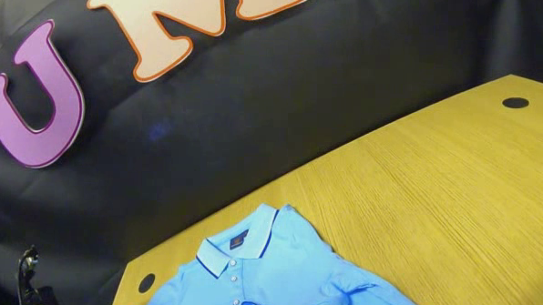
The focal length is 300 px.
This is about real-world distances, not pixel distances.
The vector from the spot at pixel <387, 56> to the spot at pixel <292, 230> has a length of 42 centimeters.
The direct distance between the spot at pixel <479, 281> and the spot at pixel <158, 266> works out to 57 centimeters.
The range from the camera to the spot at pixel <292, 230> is 40 centimeters.
